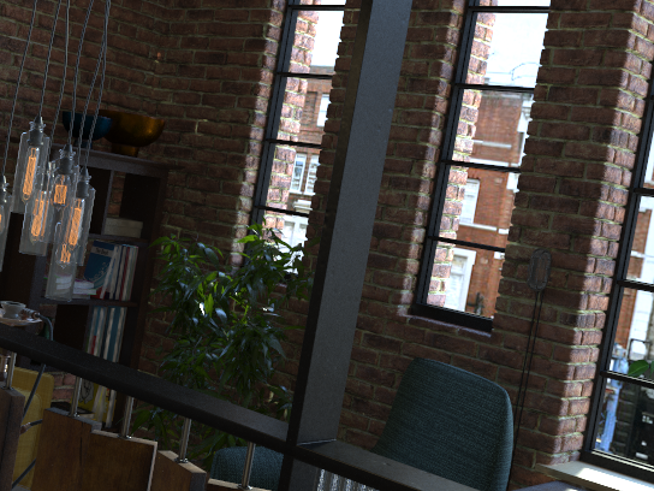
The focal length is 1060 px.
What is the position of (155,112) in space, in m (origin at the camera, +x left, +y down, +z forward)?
(0.85, -0.66, 5.17)

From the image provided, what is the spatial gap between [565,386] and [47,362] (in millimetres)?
3138

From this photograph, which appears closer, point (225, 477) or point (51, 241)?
point (51, 241)

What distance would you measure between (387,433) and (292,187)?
4.23 feet

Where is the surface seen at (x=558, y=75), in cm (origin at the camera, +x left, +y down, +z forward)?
(-83, -62, 396)

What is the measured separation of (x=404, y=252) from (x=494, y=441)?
0.95 m

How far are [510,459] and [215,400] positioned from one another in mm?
2899

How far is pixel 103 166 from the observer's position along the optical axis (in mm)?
4572

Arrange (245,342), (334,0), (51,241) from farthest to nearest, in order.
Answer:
(334,0), (245,342), (51,241)

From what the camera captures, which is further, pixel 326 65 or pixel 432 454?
pixel 326 65

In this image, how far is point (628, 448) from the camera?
4.02 meters

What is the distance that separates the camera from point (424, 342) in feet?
13.8

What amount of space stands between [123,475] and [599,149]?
3185 mm

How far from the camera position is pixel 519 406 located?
155 inches

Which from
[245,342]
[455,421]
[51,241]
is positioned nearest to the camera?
[51,241]

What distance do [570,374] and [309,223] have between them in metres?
1.29

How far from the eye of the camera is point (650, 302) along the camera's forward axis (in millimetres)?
4005

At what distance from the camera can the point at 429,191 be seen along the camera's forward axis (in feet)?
14.2

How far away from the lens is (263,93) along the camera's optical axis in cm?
484

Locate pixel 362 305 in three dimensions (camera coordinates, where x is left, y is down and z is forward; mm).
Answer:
(-141, 243, 4382)

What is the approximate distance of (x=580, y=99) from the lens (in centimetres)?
390

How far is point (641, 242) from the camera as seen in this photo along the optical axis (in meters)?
4.04

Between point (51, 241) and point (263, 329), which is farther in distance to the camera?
point (263, 329)
